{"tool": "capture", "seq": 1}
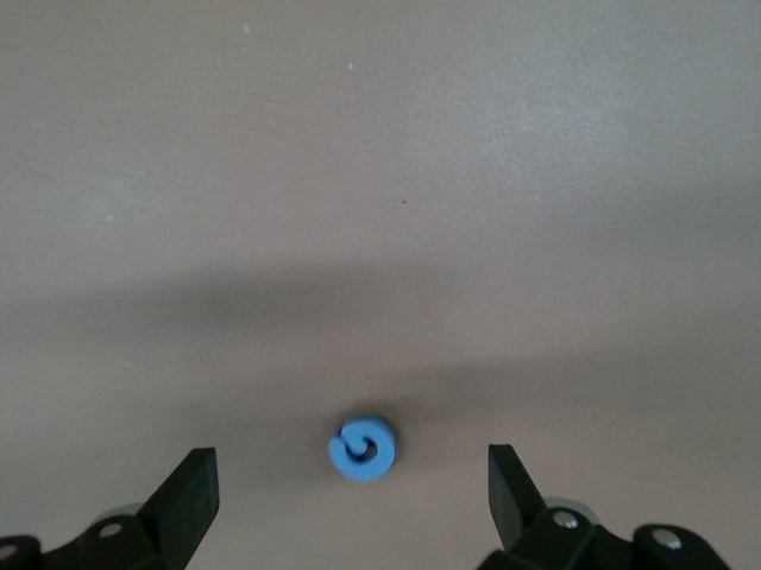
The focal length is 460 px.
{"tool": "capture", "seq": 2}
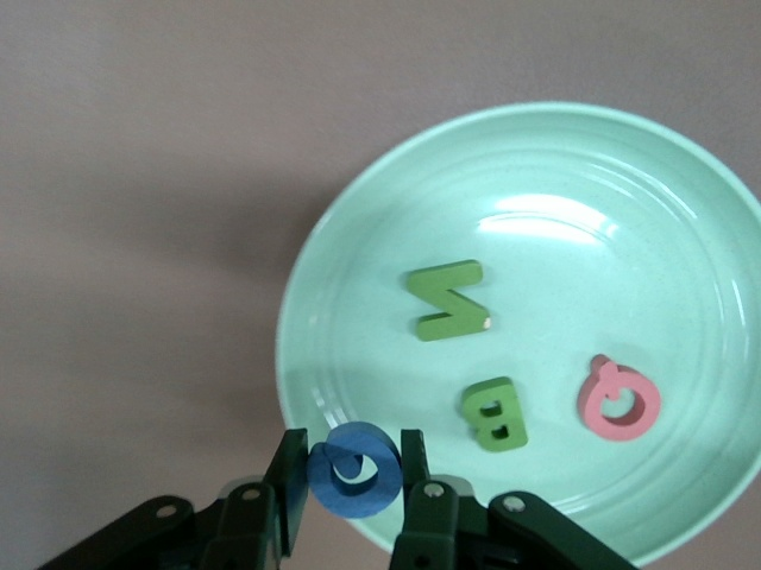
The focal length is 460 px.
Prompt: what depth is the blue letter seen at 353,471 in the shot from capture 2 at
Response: Around 14.3cm.

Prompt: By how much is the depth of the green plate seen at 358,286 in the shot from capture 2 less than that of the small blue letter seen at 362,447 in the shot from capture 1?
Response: 3.3cm.

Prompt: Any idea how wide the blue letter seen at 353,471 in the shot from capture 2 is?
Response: Around 3.1cm.

